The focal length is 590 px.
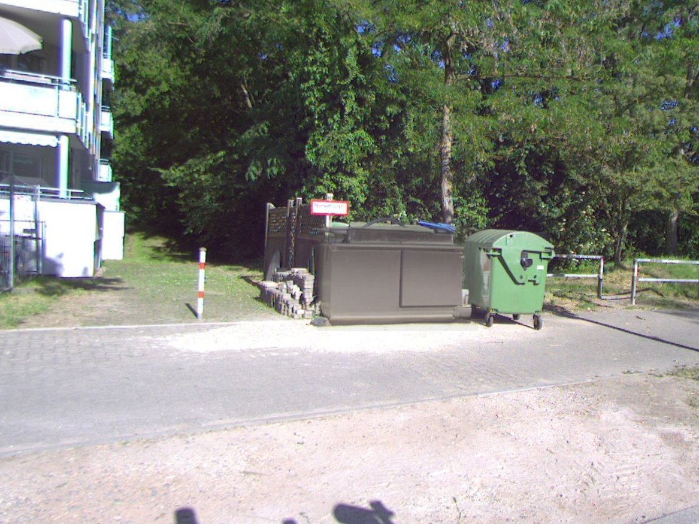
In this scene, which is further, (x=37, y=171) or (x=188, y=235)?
(x=188, y=235)

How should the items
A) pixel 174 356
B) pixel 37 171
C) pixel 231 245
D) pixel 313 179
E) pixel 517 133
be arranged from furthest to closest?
pixel 231 245 → pixel 37 171 → pixel 517 133 → pixel 313 179 → pixel 174 356

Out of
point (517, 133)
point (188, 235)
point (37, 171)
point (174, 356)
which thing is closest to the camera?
point (174, 356)

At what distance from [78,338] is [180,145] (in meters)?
18.2

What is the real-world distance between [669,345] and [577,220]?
1356cm

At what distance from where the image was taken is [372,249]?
8.83 meters

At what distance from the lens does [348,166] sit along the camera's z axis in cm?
1329

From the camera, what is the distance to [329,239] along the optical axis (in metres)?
10.9

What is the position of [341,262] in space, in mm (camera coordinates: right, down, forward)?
(-100, 10, 8525)

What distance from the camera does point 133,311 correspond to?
8.80 metres

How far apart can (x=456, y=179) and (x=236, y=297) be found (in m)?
7.60

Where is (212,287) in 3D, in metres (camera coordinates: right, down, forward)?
(-2.70, 0.48, 12.29)

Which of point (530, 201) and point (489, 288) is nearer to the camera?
point (489, 288)

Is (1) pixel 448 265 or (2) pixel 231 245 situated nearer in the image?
(1) pixel 448 265

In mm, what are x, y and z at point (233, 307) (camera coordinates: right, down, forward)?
(-1766, 680, 9470)

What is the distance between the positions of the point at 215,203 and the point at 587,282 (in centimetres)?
1200

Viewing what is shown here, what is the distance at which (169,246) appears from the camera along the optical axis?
2671cm

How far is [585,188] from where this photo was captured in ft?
65.5

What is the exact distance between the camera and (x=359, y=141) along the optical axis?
1311 centimetres

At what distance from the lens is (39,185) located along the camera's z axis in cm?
1537

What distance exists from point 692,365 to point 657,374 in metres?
0.81

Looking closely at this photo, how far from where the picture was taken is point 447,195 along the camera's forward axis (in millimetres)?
14215

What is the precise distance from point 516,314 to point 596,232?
1263 cm
